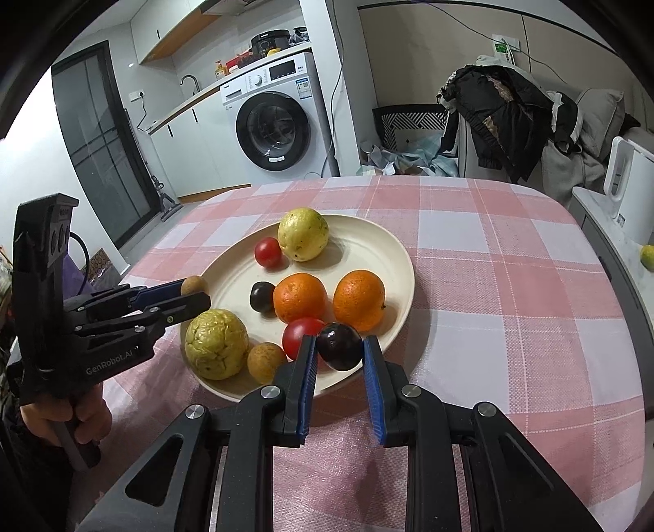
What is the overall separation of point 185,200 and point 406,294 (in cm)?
246.3

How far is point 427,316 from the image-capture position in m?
0.172

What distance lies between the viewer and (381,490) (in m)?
0.097

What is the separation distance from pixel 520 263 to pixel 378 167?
45.32 inches

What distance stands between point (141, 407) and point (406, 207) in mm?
354

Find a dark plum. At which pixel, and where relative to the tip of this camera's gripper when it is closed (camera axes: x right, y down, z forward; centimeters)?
[339,346], offset (-0.1, -0.9, -2.1)

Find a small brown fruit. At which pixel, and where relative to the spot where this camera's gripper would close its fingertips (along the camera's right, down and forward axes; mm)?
(267, 360), offset (-44, 10, 11)

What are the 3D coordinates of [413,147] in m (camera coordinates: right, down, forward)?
(0.483, -0.882, 1.408)

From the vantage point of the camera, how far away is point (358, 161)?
1.183 m

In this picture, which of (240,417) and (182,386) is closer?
(240,417)

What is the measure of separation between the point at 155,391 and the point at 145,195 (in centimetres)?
238.4

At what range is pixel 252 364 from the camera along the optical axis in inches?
5.53

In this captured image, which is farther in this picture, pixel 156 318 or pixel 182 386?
pixel 182 386

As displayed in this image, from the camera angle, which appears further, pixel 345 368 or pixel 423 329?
pixel 423 329

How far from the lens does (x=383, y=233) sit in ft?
0.688

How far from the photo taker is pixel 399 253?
0.189 m

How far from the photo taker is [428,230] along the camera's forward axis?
245mm

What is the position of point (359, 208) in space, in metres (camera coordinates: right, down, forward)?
(0.025, -0.092, 0.302)

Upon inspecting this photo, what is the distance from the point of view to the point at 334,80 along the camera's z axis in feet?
2.918
